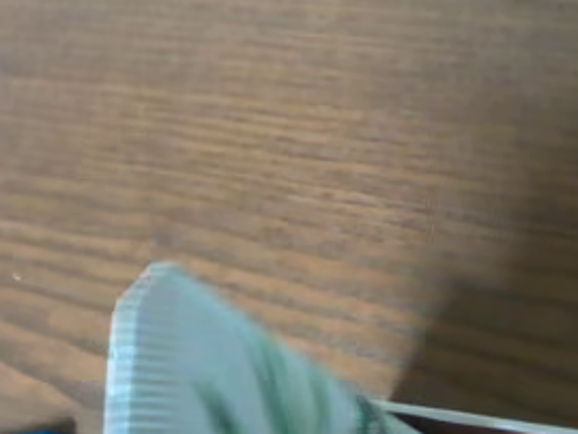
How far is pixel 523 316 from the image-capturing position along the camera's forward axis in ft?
0.82

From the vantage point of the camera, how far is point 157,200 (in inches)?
12.30

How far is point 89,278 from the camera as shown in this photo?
0.31 m

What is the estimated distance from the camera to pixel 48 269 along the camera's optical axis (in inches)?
12.54

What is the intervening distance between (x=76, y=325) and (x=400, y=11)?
7.52 inches

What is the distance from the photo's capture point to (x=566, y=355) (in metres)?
0.24

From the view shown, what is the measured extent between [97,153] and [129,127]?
0.059 feet

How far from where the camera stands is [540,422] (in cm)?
23.6

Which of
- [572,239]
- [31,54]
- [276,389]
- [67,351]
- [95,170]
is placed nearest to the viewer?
[276,389]

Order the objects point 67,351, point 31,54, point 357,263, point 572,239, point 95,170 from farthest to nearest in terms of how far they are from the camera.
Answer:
1. point 31,54
2. point 95,170
3. point 67,351
4. point 357,263
5. point 572,239

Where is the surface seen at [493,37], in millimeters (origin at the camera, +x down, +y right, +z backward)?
(-77, 87, -287)

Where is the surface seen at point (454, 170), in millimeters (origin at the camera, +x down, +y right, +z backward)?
(-19, 67, -275)

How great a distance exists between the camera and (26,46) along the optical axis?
0.36 m

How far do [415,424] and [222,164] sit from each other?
5.33 inches

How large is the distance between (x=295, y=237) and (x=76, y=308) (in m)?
0.10

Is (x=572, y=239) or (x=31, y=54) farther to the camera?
(x=31, y=54)

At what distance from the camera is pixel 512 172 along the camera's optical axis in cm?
26.7

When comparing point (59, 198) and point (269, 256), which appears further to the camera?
point (59, 198)

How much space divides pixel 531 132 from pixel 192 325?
0.23 meters

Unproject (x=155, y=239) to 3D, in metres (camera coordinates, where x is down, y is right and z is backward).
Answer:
(0.009, -0.054, -0.307)

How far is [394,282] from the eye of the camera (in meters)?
0.27

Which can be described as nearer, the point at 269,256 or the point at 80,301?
the point at 269,256

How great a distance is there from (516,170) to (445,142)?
3.1 cm
